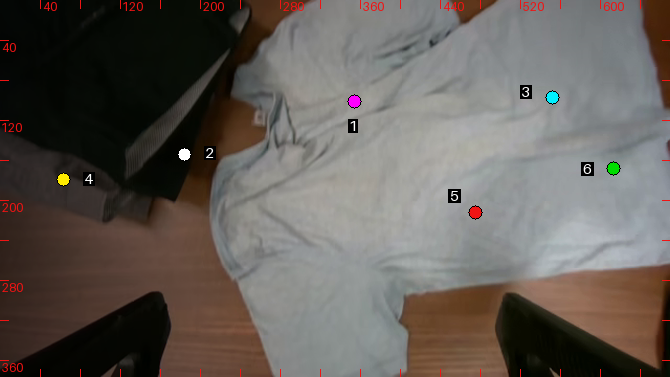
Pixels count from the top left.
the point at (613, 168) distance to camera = 497 mm.
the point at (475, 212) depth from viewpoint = 457 mm.
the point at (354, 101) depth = 450 mm.
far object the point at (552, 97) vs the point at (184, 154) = The point at (552, 97).
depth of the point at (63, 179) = 323 mm.
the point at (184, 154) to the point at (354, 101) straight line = 221 mm.
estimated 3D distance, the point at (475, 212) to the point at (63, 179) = 472 mm.
